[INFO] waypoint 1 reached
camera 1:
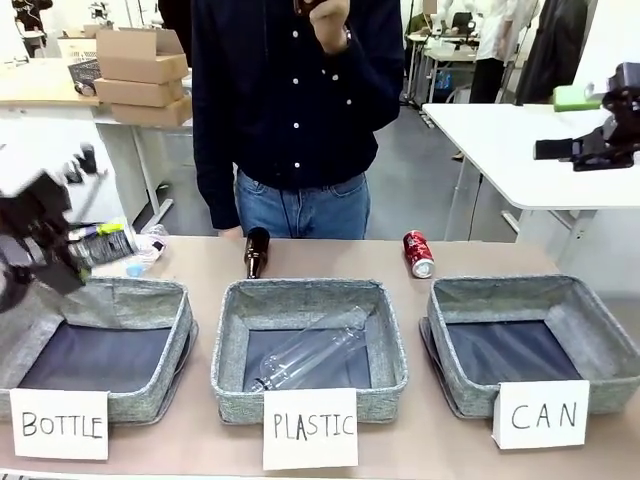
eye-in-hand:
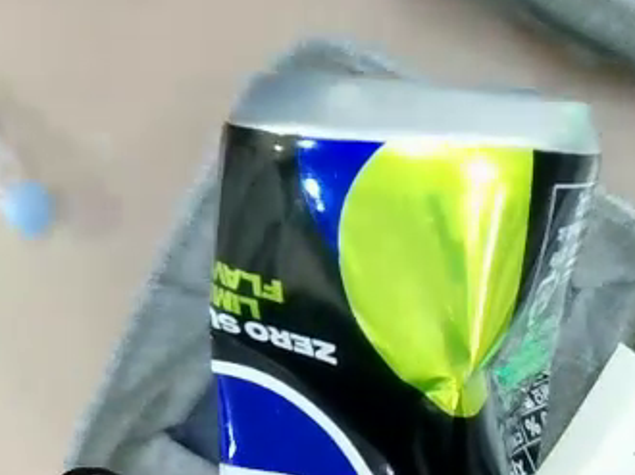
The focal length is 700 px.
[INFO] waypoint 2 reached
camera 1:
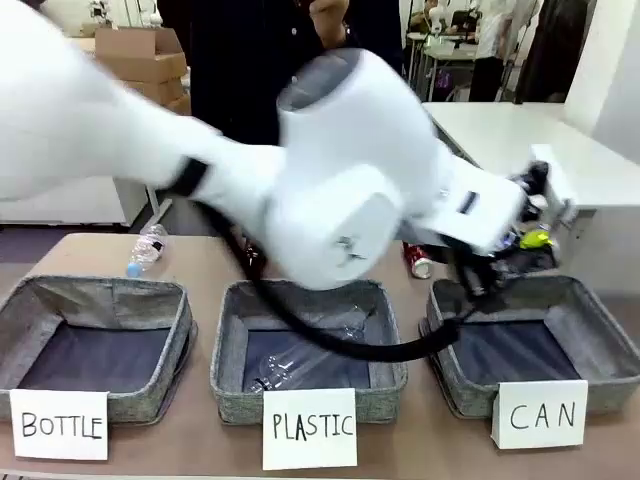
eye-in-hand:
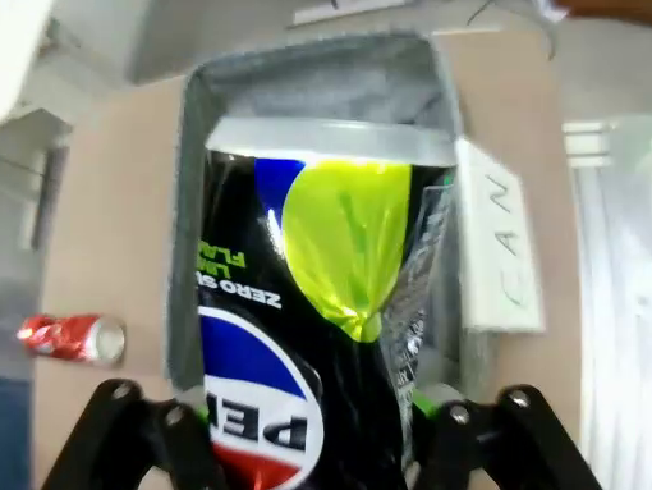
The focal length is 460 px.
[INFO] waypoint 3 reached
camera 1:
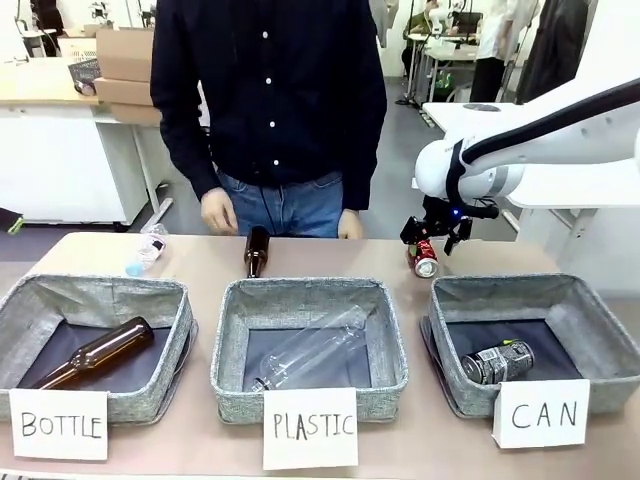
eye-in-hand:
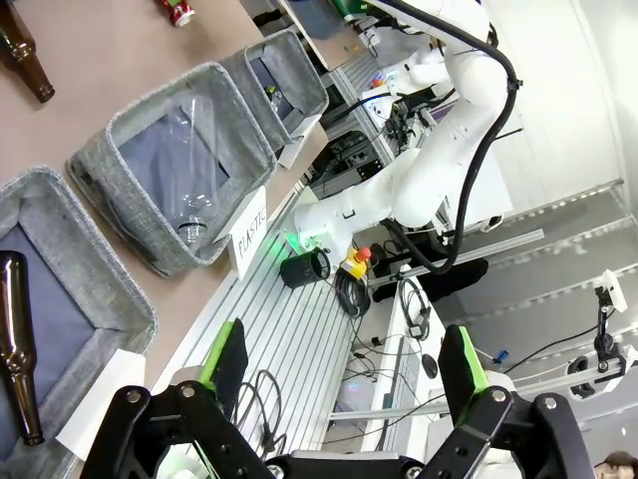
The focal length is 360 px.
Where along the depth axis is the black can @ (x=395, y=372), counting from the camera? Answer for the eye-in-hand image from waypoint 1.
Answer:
approximately 8 cm
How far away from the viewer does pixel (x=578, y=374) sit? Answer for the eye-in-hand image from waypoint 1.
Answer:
approximately 35 cm
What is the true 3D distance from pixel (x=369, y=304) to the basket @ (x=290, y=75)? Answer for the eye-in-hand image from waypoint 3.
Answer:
approximately 76 cm
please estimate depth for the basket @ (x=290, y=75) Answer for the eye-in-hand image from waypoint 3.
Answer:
approximately 86 cm
